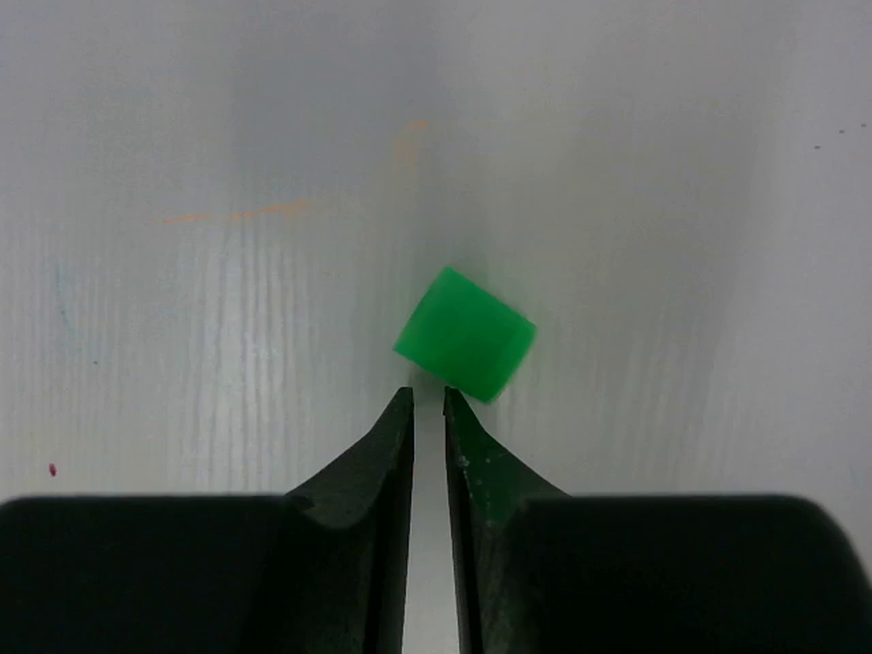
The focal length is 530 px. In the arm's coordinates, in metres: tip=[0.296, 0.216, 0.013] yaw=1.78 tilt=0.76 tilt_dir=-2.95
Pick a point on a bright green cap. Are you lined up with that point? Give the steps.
Bright green cap: at (461, 334)
Spot straight below the gripper: (426, 399)
Error right in the image ≈ 0.010 m
Error up in the image ≈ 0.018 m
Image right, in the arm's axes = (cos(yaw), sin(yaw)) = (cos(1.78), sin(1.78)) = (-0.208, 0.978)
Image up, in the arm's axes = (-sin(yaw), cos(yaw)) = (-0.978, -0.208)
Move = error right * image right + error up * image up = 0.010 * (-0.208, 0.978) + 0.018 * (-0.978, -0.208) = (-0.020, 0.006) m
Goal = tip + move = (0.296, 0.216) + (-0.020, 0.006) = (0.276, 0.222) m
Distance to move = sqrt((-0.020)^2 + 0.006^2) = 0.021 m
Lined up (within 0.02 m)? 0.021 >= 0.02, so no
